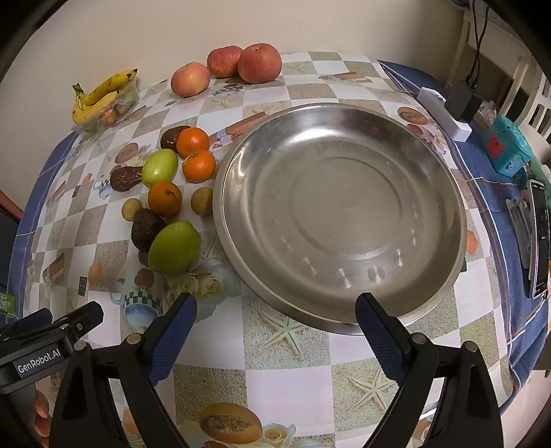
> Need to know the nearer one: pixel (341, 120) or pixel (402, 227).
1. pixel (402, 227)
2. pixel (341, 120)
1
> Is pixel (442, 182) nearer than 8cm to the camera or not?
1. No
2. Yes
1
> how much further is pixel (293, 127) than pixel (124, 314) from the cam
Give it in centimetres. Round it.
5cm.
